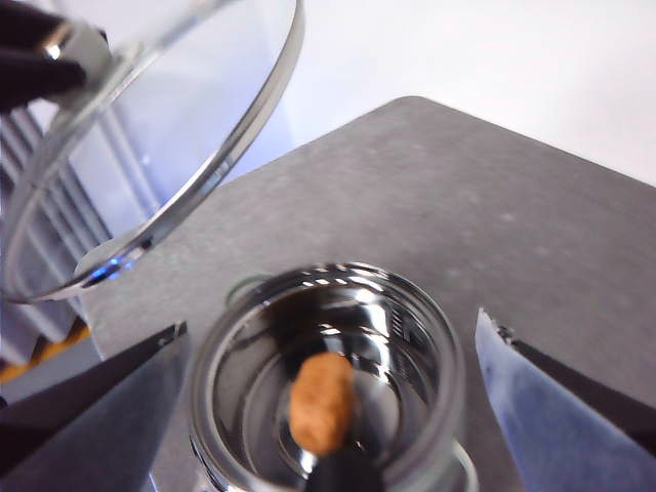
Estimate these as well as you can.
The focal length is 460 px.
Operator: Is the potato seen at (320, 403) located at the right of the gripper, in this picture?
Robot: no
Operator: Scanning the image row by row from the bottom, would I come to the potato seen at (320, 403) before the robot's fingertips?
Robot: Yes.
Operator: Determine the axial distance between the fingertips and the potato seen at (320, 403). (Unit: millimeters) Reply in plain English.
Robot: The forward distance from the fingertips along the tool axis to the potato seen at (320, 403) is 215 millimeters.
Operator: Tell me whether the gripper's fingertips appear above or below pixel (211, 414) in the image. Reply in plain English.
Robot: In the image, the gripper's fingertips are above pixel (211, 414).
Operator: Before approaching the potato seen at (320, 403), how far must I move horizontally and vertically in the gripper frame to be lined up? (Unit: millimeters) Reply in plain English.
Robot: The alignment correction needed for the potato seen at (320, 403) in the end effector's frame is 13 millimeters left and 206 millimeters down.
